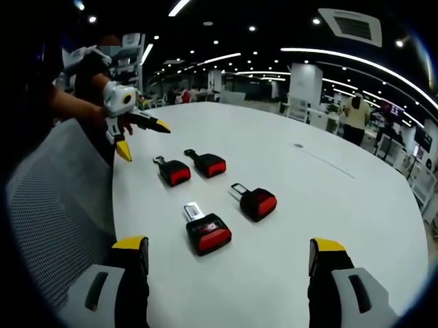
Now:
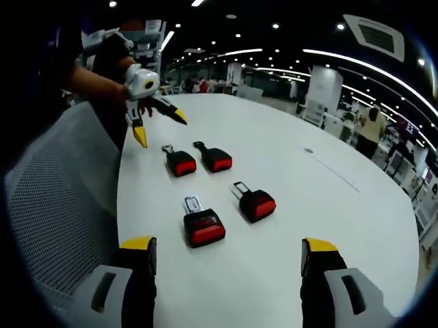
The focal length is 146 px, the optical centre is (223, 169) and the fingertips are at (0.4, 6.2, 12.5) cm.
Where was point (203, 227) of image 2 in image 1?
[208, 232]
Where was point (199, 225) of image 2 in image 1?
[203, 231]
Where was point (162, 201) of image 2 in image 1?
[160, 212]
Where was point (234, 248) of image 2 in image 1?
[241, 249]
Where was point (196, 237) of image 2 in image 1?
[203, 244]
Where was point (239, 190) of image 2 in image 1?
[237, 191]
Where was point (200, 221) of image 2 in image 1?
[203, 227]
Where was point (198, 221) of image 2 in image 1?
[201, 227]
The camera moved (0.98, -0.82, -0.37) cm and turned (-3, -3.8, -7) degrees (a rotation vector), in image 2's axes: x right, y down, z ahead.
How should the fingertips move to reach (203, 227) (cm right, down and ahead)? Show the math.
Same point in image 1: (208, 232)
Lens distortion: small
Without the rotation = (208, 232) rotated by (3, 3.8, 7) degrees = (211, 221)
Parallax in x = 211 - 203 = 8 px, too small to triangulate
Estimated depth ≈ 18.2 cm
Right of the camera ≈ -2.7 cm
Down from the camera ≈ 7.6 cm
From the fingertips = (right, down, depth) - fingertips = (-2.7, 7.6, 18.2) - (0.4, 6.2, 12.5) = (-3.1, 1.4, 5.7) cm
Would the fingertips close on that exact spot? no
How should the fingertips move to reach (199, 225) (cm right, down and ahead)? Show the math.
Same point in image 1: (203, 231)
Lens distortion: small
Without the rotation = (203, 231) rotated by (3, 3.8, 7) degrees = (206, 219)
Parallax in x = 206 - 199 = 7 px, too small to triangulate
Estimated depth ≈ 18.3 cm
Right of the camera ≈ -3.2 cm
Down from the camera ≈ 7.4 cm
From the fingertips = (right, down, depth) - fingertips = (-3.2, 7.4, 18.3) - (0.4, 6.2, 12.5) = (-3.6, 1.2, 5.8) cm
Would the fingertips close on that exact spot? no
